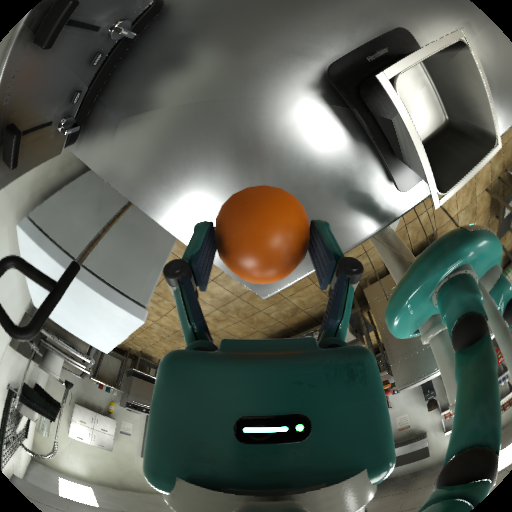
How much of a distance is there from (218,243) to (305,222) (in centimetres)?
5.7

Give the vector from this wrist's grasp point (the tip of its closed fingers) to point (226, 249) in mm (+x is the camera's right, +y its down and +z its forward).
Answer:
(-22, 6, -14)

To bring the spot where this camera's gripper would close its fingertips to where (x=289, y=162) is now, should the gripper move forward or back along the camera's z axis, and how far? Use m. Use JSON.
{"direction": "forward", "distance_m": 0.112}

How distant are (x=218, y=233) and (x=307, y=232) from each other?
0.057 meters

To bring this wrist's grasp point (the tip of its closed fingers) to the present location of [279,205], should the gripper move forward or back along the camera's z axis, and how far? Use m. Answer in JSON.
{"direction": "back", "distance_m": 0.023}

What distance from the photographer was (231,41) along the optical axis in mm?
138

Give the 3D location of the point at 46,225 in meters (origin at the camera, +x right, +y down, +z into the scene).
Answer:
(-0.658, -0.096, 0.379)

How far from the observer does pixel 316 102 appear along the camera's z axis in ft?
0.628

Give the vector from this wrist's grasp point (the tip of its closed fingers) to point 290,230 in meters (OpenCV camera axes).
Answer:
(0.015, -0.005, -0.023)

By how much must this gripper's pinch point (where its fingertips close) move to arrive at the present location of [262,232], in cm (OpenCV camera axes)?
(-0.1, -0.3, -2.6)

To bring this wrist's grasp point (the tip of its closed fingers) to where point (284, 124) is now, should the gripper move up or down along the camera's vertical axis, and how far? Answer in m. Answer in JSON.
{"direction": "up", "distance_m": 0.156}

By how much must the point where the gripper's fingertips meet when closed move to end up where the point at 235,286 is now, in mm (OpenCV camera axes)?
(-179, 269, 1556)

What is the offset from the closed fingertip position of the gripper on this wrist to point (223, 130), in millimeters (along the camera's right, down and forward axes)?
(-46, -150, 83)

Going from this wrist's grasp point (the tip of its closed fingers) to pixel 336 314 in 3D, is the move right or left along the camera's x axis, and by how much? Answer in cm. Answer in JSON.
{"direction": "right", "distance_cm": 2.9}

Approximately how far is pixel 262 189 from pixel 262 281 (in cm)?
6.0

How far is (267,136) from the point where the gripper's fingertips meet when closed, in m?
0.169

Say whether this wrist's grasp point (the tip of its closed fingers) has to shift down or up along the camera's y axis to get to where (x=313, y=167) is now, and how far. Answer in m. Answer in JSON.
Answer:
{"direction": "up", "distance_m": 0.112}

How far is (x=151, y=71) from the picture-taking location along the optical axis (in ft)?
0.505

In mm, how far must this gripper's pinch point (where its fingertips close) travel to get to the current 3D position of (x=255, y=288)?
290

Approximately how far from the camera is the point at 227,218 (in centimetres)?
11.8
